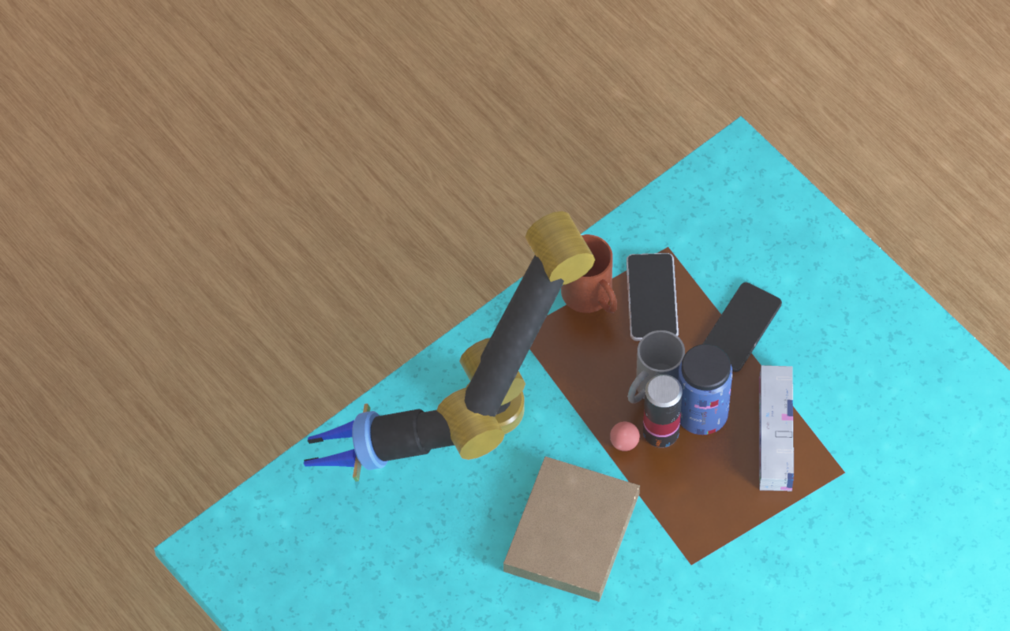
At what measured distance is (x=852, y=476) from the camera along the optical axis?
488.2 cm

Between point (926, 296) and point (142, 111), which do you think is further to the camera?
point (142, 111)

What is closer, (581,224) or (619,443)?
(619,443)

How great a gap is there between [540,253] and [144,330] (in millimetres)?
1282

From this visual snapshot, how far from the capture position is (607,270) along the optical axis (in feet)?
16.20

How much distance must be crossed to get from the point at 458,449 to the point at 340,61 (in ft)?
4.84

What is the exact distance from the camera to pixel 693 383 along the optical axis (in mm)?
4792

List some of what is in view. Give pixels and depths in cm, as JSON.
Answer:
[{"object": "phone", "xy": [743, 322], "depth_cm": 500.0}]

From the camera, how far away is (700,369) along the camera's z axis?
480.1 cm

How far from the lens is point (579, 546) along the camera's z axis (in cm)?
479.7

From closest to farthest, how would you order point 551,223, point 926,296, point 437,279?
point 551,223 → point 926,296 → point 437,279

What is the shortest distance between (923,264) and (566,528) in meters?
1.20

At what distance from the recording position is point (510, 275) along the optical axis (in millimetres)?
5749

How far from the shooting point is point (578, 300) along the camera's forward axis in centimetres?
499.1

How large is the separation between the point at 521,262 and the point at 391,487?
966 millimetres

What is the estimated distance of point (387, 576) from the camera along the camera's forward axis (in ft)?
15.78

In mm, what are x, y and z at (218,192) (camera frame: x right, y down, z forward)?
(-497, -213, 5837)

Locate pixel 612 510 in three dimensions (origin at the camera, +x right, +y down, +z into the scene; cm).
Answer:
(15.5, 28.0, 482.4)
